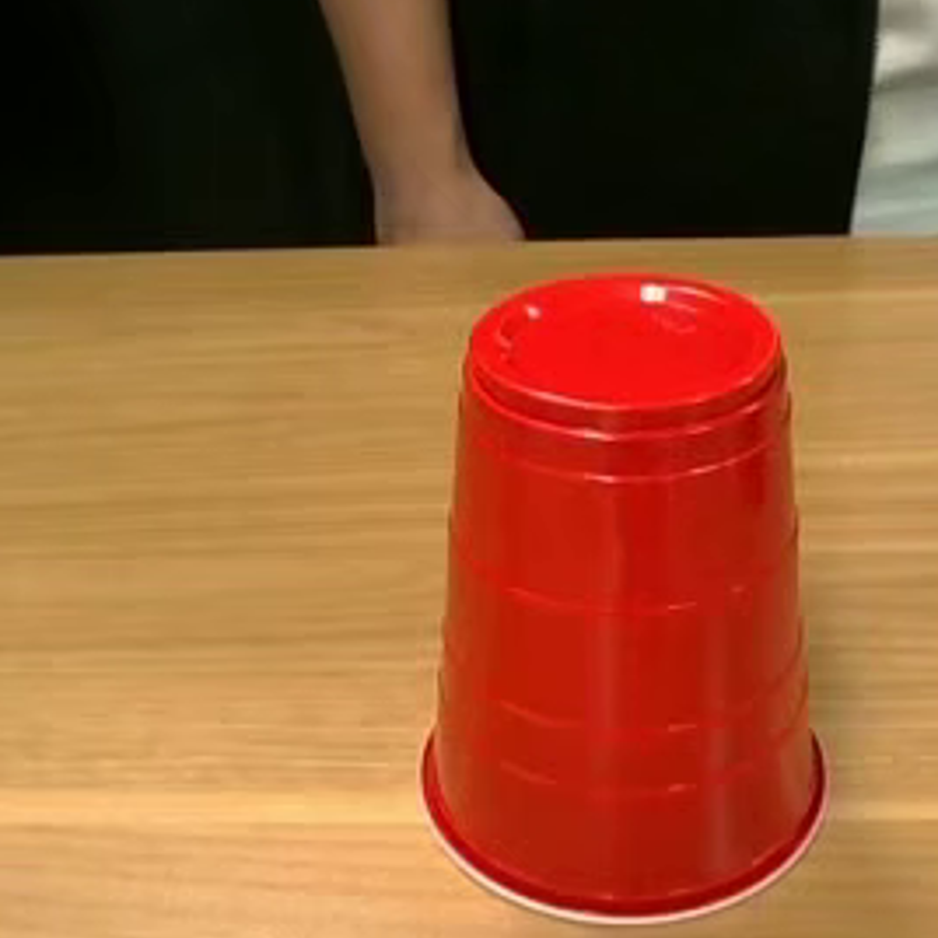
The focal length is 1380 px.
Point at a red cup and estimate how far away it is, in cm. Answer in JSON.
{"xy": [624, 764], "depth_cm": 27.5}
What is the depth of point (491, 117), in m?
0.654
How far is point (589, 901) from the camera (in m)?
0.290
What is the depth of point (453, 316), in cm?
55.7
